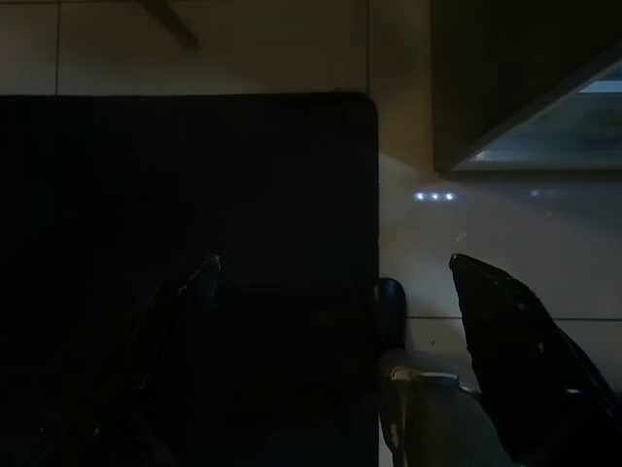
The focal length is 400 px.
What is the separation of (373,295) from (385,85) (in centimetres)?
34.7

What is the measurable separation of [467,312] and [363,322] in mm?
547

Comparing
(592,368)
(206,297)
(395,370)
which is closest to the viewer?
(592,368)

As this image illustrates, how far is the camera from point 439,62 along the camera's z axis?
60.2cm

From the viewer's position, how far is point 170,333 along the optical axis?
78mm

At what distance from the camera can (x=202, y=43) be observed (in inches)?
26.88

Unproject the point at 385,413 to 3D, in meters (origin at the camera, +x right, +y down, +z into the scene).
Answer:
(0.072, 0.183, 0.398)

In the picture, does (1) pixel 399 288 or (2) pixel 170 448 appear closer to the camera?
(2) pixel 170 448

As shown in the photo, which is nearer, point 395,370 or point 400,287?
point 395,370

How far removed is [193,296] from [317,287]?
55.4 cm

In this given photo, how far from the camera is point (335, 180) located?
65.2 cm

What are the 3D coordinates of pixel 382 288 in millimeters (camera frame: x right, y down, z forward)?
(108, 89, 630)

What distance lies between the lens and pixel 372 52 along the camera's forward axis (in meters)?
0.661

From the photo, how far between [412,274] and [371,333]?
11.4 cm

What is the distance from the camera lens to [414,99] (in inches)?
25.76

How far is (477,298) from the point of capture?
9.7 cm

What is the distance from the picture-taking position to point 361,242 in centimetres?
64.4

